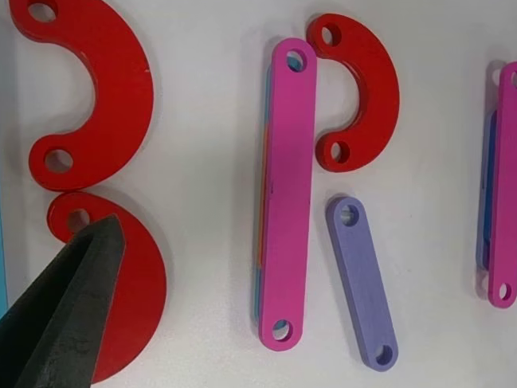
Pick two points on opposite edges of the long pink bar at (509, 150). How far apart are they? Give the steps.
Real size ≈ 12.9 cm
Endpoints: (499, 307), (515, 62)
Apparent size = √((515 − 499)² + (307 − 62)²) = 246 px
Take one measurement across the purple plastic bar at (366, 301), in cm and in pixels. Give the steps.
Real size ≈ 8.8 cm
Endpoints: (341, 197), (384, 370)
Apparent size = √((384 − 341)² + (370 − 197)²) = 178 px
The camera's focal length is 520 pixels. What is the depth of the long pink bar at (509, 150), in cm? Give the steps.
Distance = focal length × real size / apparent size = 520 × 12.9 / 246 = 27.3 cm
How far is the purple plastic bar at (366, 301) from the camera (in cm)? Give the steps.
Distance = focal length × real size / apparent size = 520 × 8.8 / 178 = 25.7 cm
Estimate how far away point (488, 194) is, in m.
0.277
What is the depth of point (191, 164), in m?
0.208
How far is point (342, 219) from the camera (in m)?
0.241
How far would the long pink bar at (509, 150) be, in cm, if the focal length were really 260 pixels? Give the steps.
Distance = focal length × real size / apparent size = 260 × 12.9 / 246 = 13.6 cm
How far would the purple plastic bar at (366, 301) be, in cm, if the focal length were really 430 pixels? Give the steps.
Distance = focal length × real size / apparent size = 430 × 8.8 / 178 = 21.3 cm
